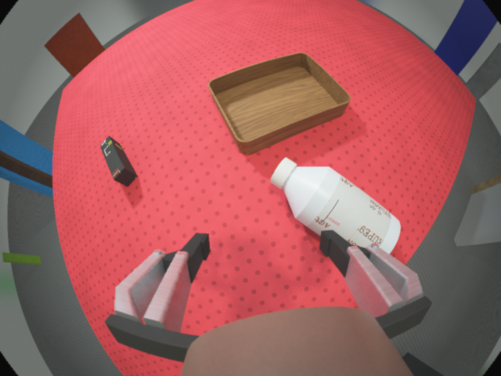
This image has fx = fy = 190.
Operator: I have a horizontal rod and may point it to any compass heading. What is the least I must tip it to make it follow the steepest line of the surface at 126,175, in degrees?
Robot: 90 degrees
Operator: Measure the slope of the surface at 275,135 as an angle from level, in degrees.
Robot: 90 degrees
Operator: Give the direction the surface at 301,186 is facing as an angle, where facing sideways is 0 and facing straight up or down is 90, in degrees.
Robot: 50 degrees
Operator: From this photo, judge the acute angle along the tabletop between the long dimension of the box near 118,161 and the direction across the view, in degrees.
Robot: 46 degrees
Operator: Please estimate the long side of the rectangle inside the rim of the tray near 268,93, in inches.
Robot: 6 inches
